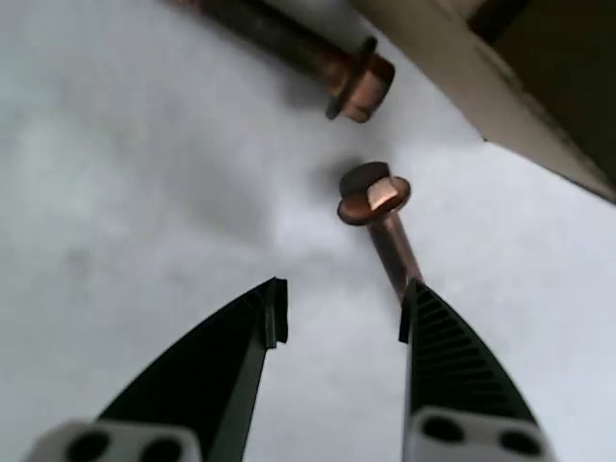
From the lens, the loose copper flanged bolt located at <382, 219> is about 125 millimeters away.
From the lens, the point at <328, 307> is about 148 millimeters away.
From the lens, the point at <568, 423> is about 172 millimeters away.
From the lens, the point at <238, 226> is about 136 millimeters away.
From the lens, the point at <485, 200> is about 136 millimeters away.
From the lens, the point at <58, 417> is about 158 millimeters away.
